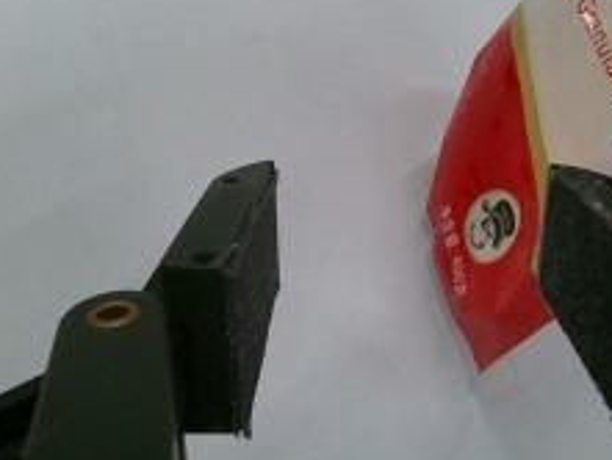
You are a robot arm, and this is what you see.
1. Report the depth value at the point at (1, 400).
7.3 cm.
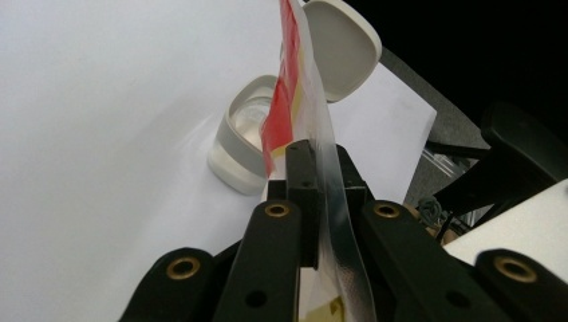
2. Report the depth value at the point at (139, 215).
27.1 cm.
